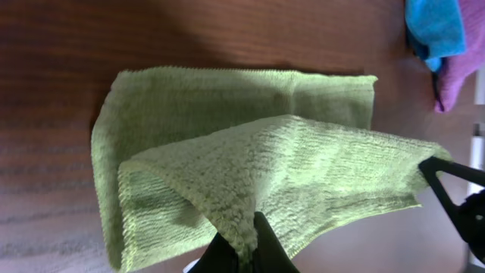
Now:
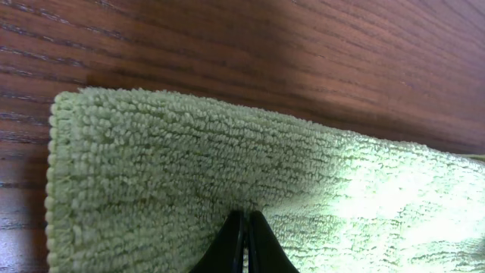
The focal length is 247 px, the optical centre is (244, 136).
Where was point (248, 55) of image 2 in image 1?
[173, 22]
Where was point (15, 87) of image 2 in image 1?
[46, 52]
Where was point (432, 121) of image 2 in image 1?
[315, 54]
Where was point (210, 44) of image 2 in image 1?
[147, 17]
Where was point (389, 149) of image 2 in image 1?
[278, 72]
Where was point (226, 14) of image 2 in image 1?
out of view
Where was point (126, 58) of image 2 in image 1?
[100, 31]
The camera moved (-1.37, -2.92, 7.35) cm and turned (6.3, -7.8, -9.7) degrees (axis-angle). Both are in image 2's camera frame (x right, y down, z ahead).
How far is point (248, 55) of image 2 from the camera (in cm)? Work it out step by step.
In image 1: (173, 22)
Lens distortion: small
Corrected for the turn = (173, 22) rotated by (-6.3, 7.8, 9.7) degrees = (227, 49)
Disparity in x = 227 - 248 = -21 px
Pixels from centre = 227 - 244 = -17 px
Depth = (focal length * move right - pixels from centre * move ahead) / disparity = (247 * (-1.37) - (-17) * 7.35) / (-21) = (-338.39 - (-124.95)) / (-21) = -213.44 / (-21) = 10.2 cm
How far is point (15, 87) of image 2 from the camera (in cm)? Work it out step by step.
In image 1: (46, 52)
Lens distortion: small
Corrected for the turn = (46, 52) rotated by (-6.3, 7.8, 9.7) degrees = (114, 62)
Disparity in x = 114 - 15 = 99 px
Pixels from centre = 114 - 244 = -130 px
Depth = (focal length * move right - pixels from centre * move ahead) / disparity = (247 * (-1.37) - (-130) * 7.35) / 99 = (-338.39 - (-955.5)) / 99 = 617.11 / 99 = 6.2 cm
